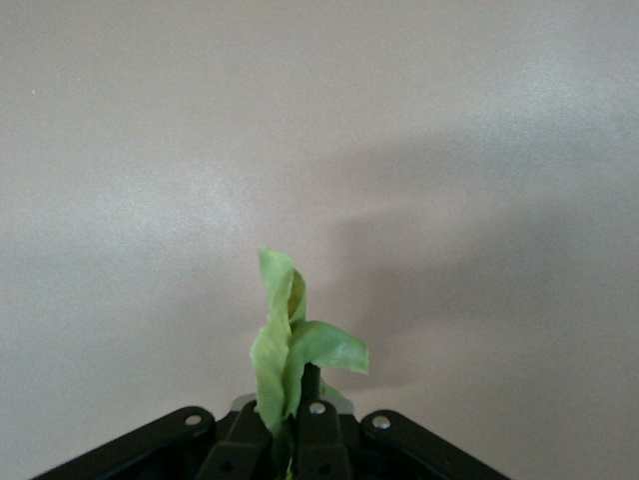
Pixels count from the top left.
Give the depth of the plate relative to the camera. I can't find the plate in this picture.
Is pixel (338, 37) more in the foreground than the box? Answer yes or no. I can't tell, because I don't see any box.
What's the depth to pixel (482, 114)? Around 227 mm
